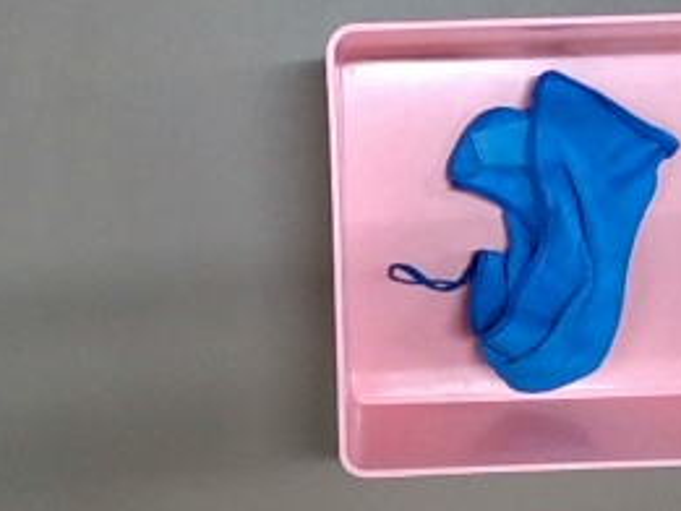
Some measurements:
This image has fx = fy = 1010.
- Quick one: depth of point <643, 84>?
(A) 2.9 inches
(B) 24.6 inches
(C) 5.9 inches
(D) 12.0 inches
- B
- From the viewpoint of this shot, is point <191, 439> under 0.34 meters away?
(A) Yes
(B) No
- B
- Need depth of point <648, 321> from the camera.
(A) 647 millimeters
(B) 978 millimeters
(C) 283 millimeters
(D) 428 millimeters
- A
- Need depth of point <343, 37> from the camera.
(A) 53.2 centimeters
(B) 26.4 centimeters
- A
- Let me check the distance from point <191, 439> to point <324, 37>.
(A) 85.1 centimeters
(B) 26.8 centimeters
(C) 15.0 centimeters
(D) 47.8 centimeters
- B
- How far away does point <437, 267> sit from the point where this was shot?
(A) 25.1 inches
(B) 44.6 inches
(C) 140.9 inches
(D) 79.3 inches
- A
